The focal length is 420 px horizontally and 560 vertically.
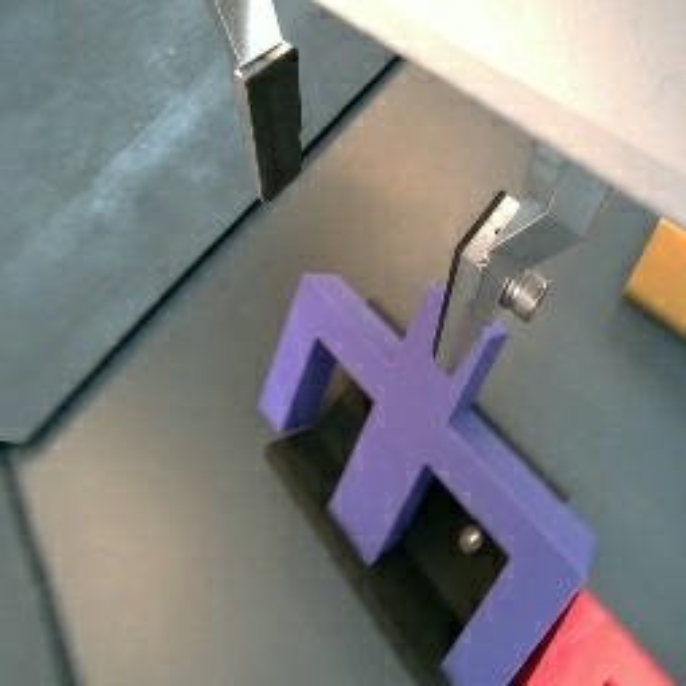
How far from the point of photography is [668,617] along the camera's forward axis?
0.200 meters

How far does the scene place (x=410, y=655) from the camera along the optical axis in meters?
0.179

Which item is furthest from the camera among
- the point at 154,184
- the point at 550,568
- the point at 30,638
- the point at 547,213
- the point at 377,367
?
the point at 154,184

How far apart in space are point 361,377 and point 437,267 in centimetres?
12.1

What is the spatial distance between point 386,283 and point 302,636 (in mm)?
174

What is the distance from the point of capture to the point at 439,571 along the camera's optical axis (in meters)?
0.218

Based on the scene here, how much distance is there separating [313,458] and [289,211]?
16.7 centimetres

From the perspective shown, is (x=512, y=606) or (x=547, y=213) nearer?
(x=547, y=213)

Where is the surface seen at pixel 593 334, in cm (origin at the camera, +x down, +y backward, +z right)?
(-0.4, -25.6, 15.2)

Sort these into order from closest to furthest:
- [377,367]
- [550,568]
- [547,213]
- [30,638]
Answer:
[547,213] < [550,568] < [377,367] < [30,638]

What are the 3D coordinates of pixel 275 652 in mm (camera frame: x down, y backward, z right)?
(124, -222, -36)

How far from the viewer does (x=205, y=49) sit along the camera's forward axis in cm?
31.9

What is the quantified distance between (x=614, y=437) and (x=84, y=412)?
34.6cm

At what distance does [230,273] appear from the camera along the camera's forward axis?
0.326m

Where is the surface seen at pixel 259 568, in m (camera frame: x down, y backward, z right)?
(0.098, -0.240, -0.048)

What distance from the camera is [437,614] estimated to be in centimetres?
20.3

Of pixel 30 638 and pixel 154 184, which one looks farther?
pixel 154 184

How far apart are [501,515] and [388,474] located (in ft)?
0.167

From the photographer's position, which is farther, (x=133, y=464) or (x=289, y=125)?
(x=133, y=464)

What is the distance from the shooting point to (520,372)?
25.6 centimetres

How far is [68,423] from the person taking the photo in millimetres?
301

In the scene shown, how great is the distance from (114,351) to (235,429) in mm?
119

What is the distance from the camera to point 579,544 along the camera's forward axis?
162mm
